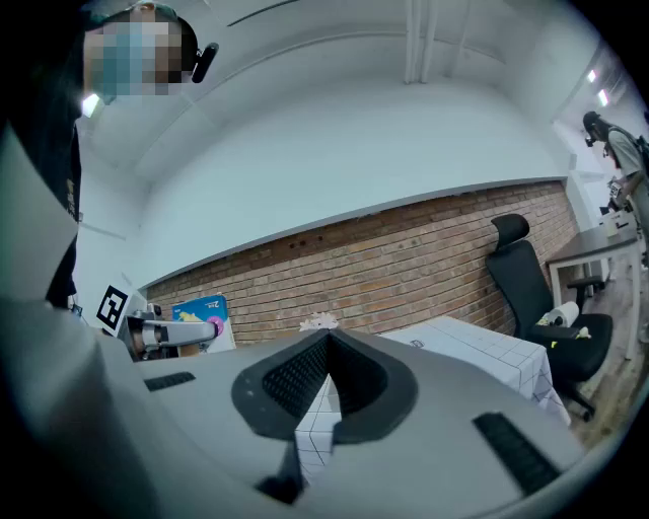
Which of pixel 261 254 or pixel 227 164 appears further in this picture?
pixel 227 164

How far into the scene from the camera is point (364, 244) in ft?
2.930

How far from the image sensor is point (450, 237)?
2.596ft

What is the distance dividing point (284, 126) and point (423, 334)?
1.754 meters

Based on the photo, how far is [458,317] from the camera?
0.695 m

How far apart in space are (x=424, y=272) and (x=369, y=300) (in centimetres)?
35.8

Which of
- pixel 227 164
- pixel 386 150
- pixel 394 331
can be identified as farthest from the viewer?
pixel 227 164

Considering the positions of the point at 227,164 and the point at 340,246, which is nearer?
the point at 340,246

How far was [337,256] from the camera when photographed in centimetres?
91.3

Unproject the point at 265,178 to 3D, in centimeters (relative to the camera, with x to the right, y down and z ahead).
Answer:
(-43.3, -54.6, 97.0)

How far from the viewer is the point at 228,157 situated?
1133 millimetres

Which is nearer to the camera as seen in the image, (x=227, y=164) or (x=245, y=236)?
(x=245, y=236)

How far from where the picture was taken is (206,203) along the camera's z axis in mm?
1071

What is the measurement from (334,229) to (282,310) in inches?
23.87

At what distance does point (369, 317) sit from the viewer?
808 millimetres

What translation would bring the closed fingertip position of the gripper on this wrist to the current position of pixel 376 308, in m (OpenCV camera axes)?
(0.286, 0.239, 0.704)

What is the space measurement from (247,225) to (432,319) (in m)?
1.249

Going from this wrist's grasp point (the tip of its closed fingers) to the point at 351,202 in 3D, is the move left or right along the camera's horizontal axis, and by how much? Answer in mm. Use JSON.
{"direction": "right", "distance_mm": 141}

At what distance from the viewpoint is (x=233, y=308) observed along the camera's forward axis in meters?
0.995

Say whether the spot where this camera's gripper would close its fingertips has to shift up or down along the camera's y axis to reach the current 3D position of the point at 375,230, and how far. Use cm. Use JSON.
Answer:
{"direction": "up", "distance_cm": 20.9}

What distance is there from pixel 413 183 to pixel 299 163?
0.729 meters

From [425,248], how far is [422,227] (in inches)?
5.27

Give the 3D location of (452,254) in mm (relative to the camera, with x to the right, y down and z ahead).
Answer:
(757, -9, 771)

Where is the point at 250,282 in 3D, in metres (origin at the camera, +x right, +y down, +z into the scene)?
(-0.530, 0.181, 1.001)

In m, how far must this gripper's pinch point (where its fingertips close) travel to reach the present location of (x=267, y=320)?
0.976

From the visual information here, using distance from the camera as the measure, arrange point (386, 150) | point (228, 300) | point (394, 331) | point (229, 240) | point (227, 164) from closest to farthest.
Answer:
point (394, 331)
point (386, 150)
point (229, 240)
point (228, 300)
point (227, 164)

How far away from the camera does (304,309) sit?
890mm
